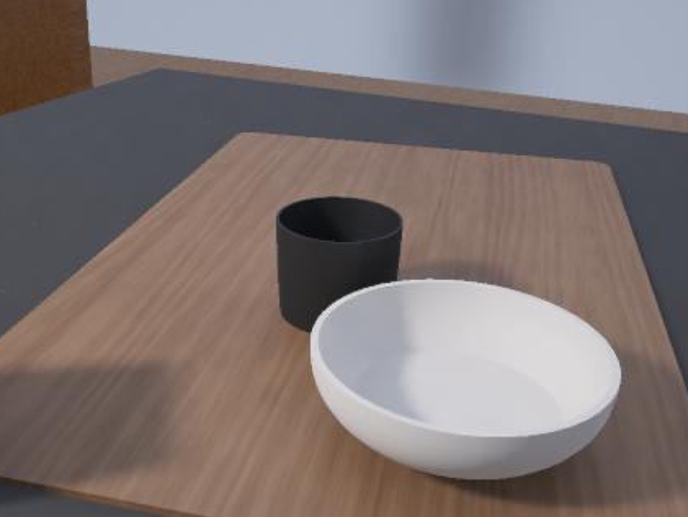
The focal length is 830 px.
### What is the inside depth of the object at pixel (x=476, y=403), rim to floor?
~23 mm.

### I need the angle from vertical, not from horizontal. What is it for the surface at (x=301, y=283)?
~3°.

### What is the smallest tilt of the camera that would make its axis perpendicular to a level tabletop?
~66°.

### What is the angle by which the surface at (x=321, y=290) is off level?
~87°.

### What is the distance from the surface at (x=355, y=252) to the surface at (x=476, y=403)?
~72 mm.

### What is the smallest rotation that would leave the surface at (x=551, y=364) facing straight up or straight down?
~51°.

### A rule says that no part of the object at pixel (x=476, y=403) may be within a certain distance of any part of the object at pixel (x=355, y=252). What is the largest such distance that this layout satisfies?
~15 mm.

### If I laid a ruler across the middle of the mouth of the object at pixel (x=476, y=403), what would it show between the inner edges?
~91 mm.

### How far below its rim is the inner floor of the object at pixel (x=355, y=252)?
~33 mm.

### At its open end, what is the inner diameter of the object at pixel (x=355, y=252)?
~49 mm.

